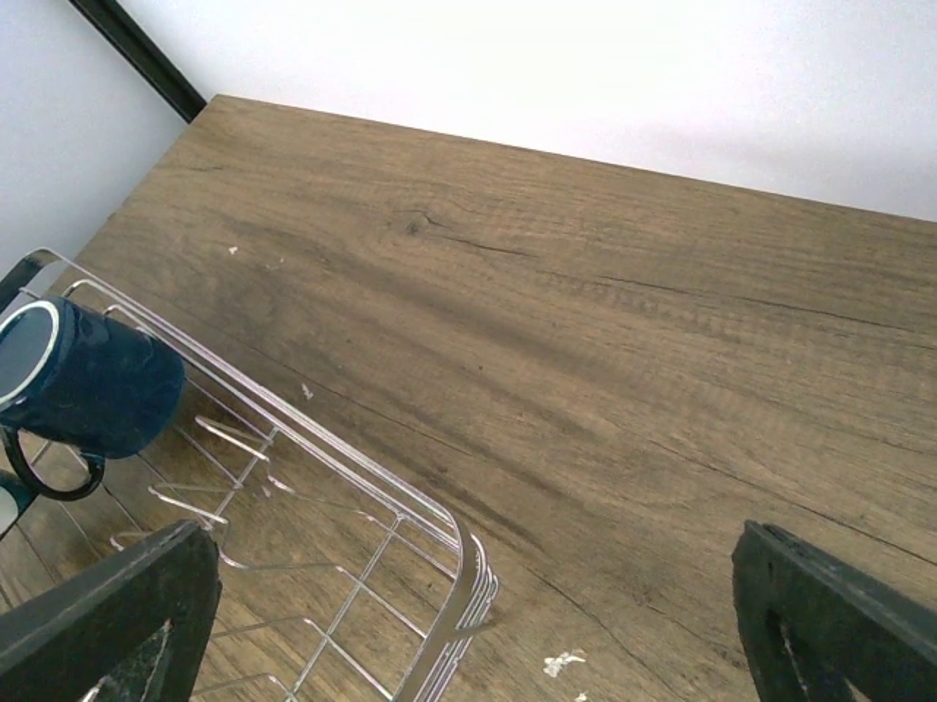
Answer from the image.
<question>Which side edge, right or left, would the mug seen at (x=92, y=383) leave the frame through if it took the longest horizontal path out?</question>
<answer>right</answer>
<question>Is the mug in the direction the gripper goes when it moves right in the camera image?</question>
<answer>no</answer>
